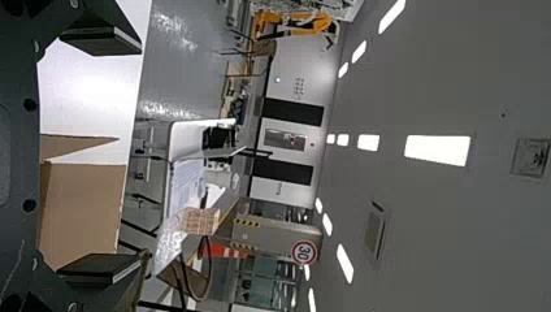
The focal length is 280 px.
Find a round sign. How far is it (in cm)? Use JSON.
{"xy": [304, 250], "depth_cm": 492.7}
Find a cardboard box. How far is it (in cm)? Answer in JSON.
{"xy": [81, 187], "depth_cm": 28.4}
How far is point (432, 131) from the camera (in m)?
3.15
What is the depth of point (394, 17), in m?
5.16
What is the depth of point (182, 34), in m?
2.81
